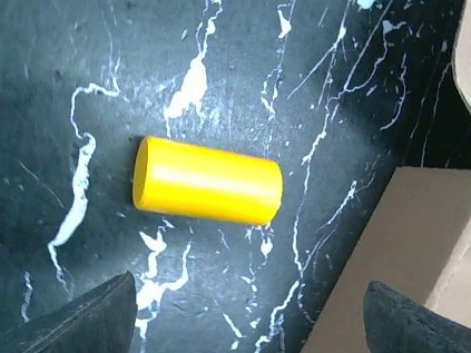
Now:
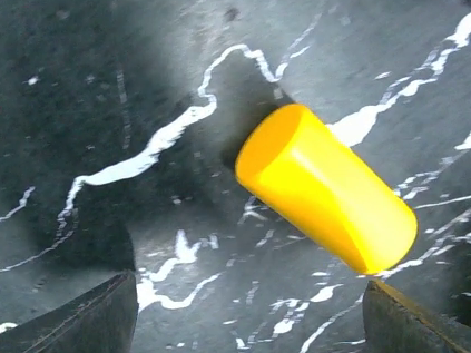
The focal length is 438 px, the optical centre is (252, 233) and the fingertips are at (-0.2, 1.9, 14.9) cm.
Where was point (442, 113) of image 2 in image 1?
[247, 24]
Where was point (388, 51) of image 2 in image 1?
[173, 18]
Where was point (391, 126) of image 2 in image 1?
[219, 60]
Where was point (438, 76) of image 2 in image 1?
[221, 4]
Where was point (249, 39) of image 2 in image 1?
[80, 81]
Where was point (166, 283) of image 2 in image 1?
[160, 273]
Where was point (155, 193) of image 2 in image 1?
[104, 220]
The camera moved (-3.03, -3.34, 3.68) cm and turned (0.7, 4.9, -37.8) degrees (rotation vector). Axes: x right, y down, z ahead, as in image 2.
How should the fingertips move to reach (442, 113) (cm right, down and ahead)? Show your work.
In image 1: (247, 24)
Lens distortion: small
Without the rotation = (247, 24) rotated by (-0.7, -4.9, 37.8) degrees = (338, 60)
Parallax in x = 338 - 442 = -104 px
Pixels from centre = 338 - 252 = 86 px
Depth = (focal length · move right - pixels from centre · move ahead) / parallax = (438 · (-3.03) - 86 · 3.68) / (-104) = (-1327.14 - 316.48) / (-104) = -1643.62 / (-104) = 15.8 cm
Right of the camera = (x - centre x) · depth / focal length = (442 - 252) · 15.8 / 438 = 6.9 cm
Down from the camera = (y - centre y) · depth / focal length = (113 - 233) · 15.8 / 438 = -4.3 cm
Offset = (right, down, depth) - fingertips = (6.9, -4.3, 15.8) - (-0.2, 1.9, 14.9) = (7.1, -6.2, 0.9) cm
Between the fingers? no
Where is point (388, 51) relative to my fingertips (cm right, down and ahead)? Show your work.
In image 1: (173, 18)
Lens distortion: small
Without the rotation = (173, 18) rotated by (-0.7, -4.9, 37.8) degrees = (285, 8)
Parallax in x = 285 - 388 = -103 px
Pixels from centre = 285 - 252 = 33 px
Depth = (focal length · move right - pixels from centre · move ahead) / parallax = (438 · (-3.03) - 33 · 3.68) / (-103) = (-1327.14 - 121.44) / (-103) = -1448.58 / (-103) = 14.1 cm
Right of the camera = (x - centre x) · depth / focal length = (388 - 252) · 14.1 / 438 = 4.4 cm
Down from the camera = (y - centre y) · depth / focal length = (51 - 233) · 14.1 / 438 = -5.9 cm
Offset = (right, down, depth) - fingertips = (4.4, -5.9, 14.1) - (-0.2, 1.9, 14.9) = (4.6, -7.8, -0.8) cm
Between the fingers? no
